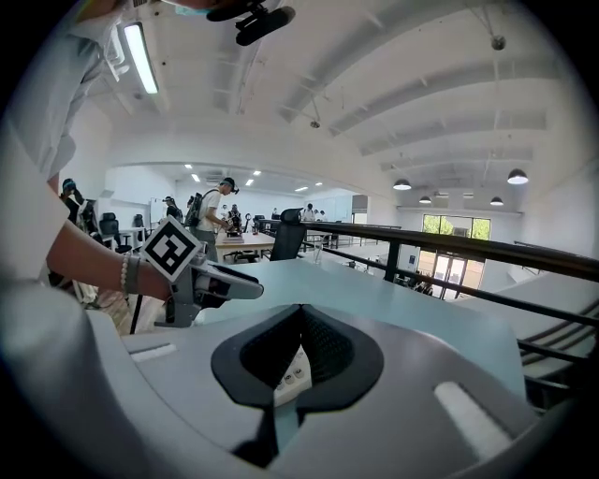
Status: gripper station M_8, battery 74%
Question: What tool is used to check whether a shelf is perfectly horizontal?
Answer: A spirit level

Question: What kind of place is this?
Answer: A large, bright indoor workspace

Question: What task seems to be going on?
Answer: Someone seems to be using hand-held grippers to handle a small white object at a table.

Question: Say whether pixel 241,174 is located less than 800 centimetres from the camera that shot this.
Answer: yes

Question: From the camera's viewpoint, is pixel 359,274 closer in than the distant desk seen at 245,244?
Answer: yes

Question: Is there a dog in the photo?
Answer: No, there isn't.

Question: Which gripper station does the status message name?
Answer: M_8

